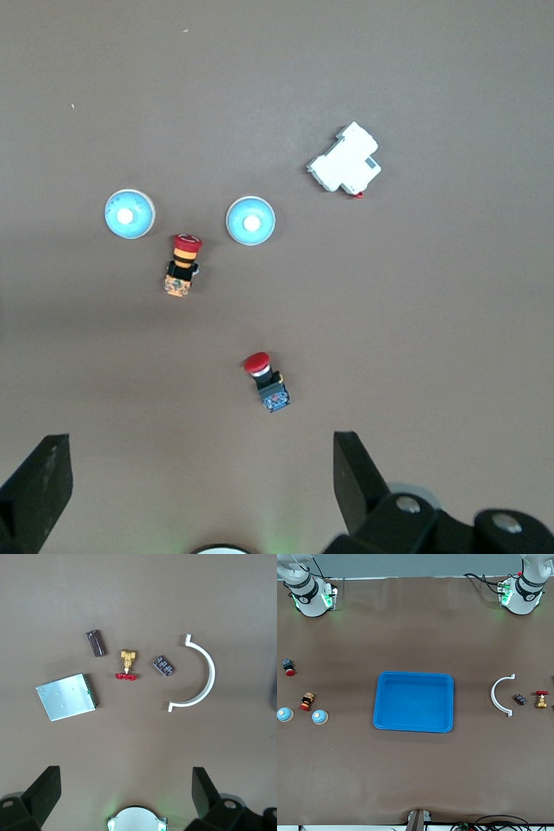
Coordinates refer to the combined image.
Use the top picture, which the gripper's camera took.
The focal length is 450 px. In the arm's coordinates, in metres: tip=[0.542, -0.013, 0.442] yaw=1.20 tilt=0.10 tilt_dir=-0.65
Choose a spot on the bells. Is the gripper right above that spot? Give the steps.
Bells: at (131, 212)
Spot straight below the gripper: (229, 252)
Offset right in the picture ≈ -0.119 m
Offset up in the picture ≈ 0.057 m
Picture right, in the arm's axes = (cos(yaw), sin(yaw)) = (cos(1.20), sin(1.20)) = (0.362, 0.932)
Picture up, in the arm's axes = (-sin(yaw), cos(yaw)) = (-0.932, 0.362)
Move = offset right × picture right + offset up × picture up = -0.119 × (0.362, 0.932) + 0.057 × (-0.932, 0.362) = (-0.096, -0.090) m
Target = tip + move = (0.542, -0.013) + (-0.096, -0.090) = (0.446, -0.103) m
Distance to move = √((-0.096)² + (-0.090)²) = 0.132 m
Lined up (within 0.02 m)? 0.132 ≥ 0.02, so no
